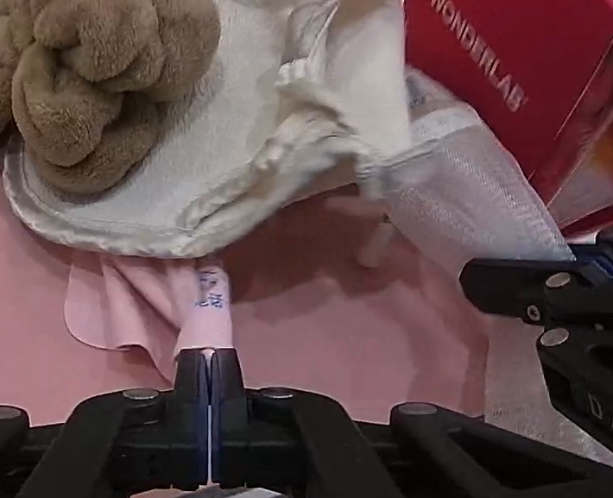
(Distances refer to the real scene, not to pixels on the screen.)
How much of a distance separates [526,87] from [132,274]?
15.2 cm

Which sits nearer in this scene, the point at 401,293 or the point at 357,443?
the point at 357,443

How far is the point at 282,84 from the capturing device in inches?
7.73

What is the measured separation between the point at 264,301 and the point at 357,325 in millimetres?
34

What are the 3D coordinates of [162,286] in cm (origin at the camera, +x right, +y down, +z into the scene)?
(-4.5, 1.2, 19.9)

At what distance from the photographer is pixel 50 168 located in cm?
20.2

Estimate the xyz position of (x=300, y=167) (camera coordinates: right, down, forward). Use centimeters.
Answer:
(-0.2, -2.3, 18.2)

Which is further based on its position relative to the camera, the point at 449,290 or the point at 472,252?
the point at 449,290

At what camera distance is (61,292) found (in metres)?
0.215

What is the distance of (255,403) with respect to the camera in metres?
0.113

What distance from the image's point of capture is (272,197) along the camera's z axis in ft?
0.615

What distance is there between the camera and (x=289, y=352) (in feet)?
0.726

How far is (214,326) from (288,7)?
0.119 meters

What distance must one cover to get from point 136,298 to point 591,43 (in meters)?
0.169

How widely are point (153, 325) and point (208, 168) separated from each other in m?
0.054

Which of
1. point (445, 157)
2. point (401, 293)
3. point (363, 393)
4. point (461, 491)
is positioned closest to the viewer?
point (461, 491)

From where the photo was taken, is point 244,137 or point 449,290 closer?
point 244,137

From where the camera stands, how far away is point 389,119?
200mm

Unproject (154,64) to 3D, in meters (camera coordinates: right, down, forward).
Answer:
(-0.045, -0.056, 0.187)

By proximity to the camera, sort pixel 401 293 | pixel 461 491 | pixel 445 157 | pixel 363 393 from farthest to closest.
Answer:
pixel 401 293 → pixel 363 393 → pixel 445 157 → pixel 461 491

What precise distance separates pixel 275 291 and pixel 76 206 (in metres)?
0.077

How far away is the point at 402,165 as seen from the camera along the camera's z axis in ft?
0.632

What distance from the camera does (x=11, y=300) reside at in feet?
0.684
